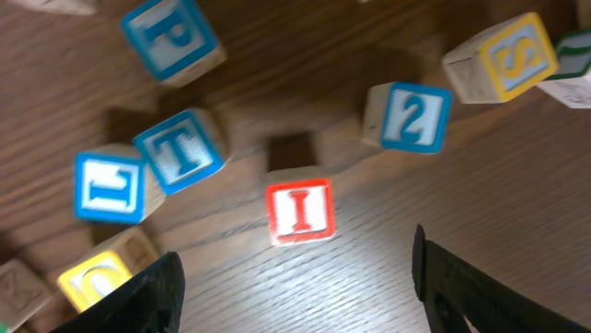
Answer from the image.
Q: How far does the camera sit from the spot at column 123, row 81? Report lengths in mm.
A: 153 mm
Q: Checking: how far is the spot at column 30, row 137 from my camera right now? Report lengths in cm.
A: 15.5 cm
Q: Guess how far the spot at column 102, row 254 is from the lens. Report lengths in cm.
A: 13.7 cm
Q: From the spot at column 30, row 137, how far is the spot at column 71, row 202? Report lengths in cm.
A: 3.9 cm
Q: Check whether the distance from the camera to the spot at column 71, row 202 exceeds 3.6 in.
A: yes
